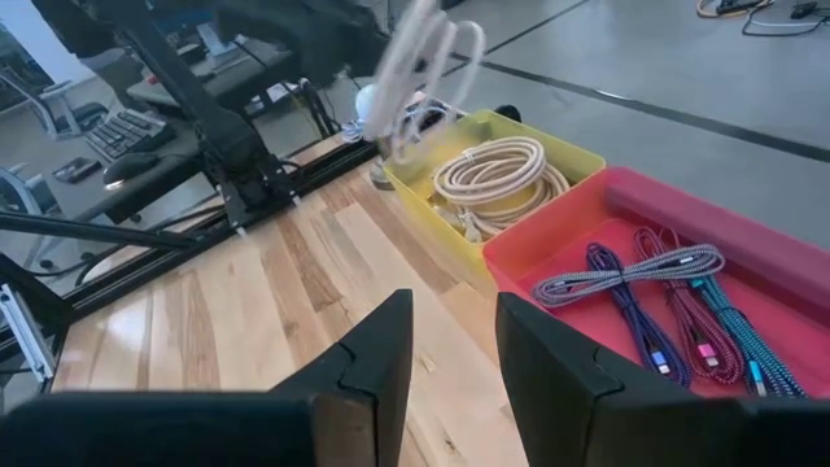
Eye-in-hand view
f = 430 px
Q1. To grab the red tray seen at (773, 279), do I steer left or right?
A1. Right.

Q2. how much further forward from the jaw tips to the red tray
A2. 22.2 cm.

